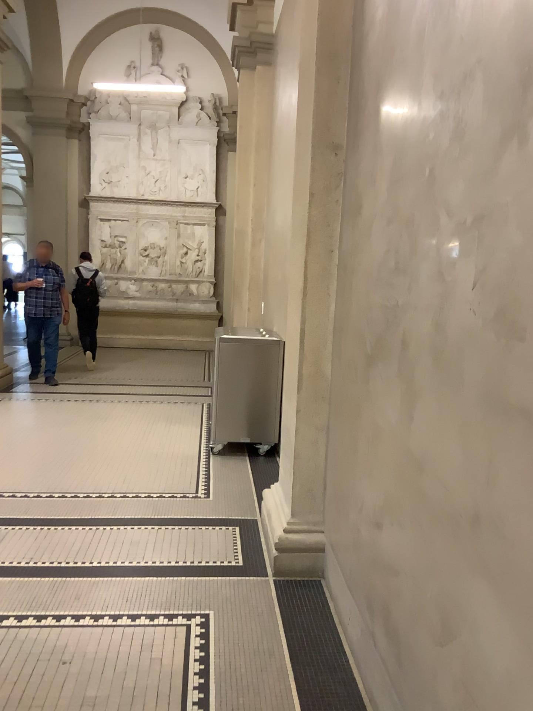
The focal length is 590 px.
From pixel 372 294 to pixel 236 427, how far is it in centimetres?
285

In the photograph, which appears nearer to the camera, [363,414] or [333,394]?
[363,414]

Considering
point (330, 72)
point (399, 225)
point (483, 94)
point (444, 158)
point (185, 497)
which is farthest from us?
point (185, 497)

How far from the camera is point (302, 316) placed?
3.00m

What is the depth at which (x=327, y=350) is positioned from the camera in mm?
3012

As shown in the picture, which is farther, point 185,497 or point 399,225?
point 185,497

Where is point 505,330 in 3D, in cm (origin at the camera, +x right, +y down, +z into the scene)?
(51, -5, 127)

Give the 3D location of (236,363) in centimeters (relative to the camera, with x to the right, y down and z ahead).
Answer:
(-26, 9, 488)

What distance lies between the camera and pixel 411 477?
183 centimetres

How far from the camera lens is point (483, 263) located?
1389 millimetres

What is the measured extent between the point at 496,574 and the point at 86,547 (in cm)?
254

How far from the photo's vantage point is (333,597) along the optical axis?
277 cm

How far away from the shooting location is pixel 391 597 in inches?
76.9

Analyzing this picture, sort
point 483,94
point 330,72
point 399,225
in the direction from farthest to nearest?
point 330,72 → point 399,225 → point 483,94

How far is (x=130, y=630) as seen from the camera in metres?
2.50

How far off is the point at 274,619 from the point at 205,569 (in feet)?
1.80

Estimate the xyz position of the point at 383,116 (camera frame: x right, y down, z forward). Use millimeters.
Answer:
(432, -885, 2215)

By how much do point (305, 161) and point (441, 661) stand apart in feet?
7.30

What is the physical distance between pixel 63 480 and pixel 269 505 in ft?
5.27

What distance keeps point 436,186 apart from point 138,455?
3.59 m

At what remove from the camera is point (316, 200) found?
9.49ft

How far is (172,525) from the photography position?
3.58 m
